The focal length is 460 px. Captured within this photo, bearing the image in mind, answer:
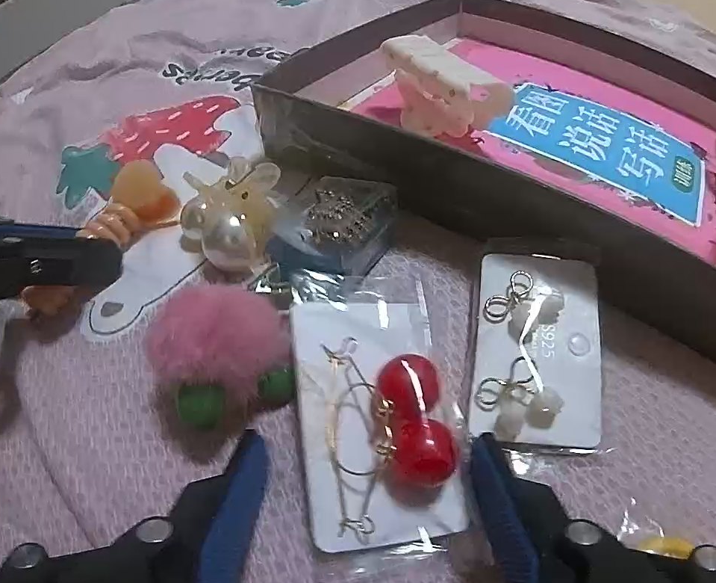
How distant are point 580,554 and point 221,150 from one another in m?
0.230

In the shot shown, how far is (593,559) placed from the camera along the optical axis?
6.3 centimetres

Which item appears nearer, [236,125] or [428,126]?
[428,126]

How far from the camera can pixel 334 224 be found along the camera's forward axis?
0.499 ft

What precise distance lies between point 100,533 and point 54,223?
155 millimetres

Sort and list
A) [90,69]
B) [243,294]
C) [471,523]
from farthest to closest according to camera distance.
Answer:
[90,69], [243,294], [471,523]

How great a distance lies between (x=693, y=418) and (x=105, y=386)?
7.71 inches

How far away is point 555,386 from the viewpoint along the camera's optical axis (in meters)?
0.119

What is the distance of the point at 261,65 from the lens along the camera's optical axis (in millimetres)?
282

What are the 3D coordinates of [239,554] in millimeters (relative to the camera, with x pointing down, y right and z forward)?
(55, -26, 84)

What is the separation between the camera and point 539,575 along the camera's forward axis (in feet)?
0.210

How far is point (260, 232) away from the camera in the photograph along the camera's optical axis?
0.516ft

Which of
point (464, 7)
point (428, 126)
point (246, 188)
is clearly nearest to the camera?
point (246, 188)

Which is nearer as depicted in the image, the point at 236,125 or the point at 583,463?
the point at 583,463

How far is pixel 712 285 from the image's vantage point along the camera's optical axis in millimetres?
112

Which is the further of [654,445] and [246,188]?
[246,188]

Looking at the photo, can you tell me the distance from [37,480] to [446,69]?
0.228m

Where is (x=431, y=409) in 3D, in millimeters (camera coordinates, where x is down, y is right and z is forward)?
(30, 19, 113)

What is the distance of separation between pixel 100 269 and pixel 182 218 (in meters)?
0.039

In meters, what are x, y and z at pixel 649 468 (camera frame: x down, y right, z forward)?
(0.050, 0.086, 0.107)

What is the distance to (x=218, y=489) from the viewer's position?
8.9 centimetres

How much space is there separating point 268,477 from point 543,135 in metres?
0.206

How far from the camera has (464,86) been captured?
0.176 metres
